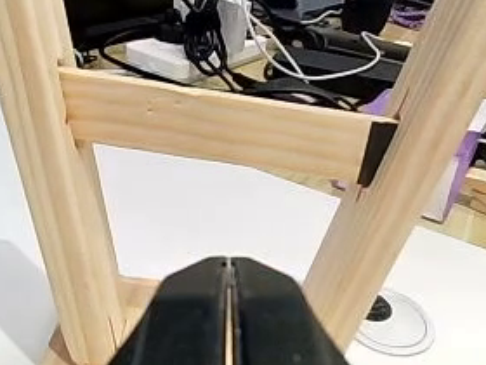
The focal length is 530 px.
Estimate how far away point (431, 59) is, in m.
0.170
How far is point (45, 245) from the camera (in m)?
0.205
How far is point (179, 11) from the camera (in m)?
0.657
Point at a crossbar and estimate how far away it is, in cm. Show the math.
Position in the image: (210, 126)
Edge pixels: (66, 104), (363, 151)
Apparent size = √((363 - 66)² + (151 - 104)²) = 301 px
Real size ≈ 10.2 cm
Depth = focal length × real size / apparent size = 530 × 10.2 / 301 = 18.0 cm
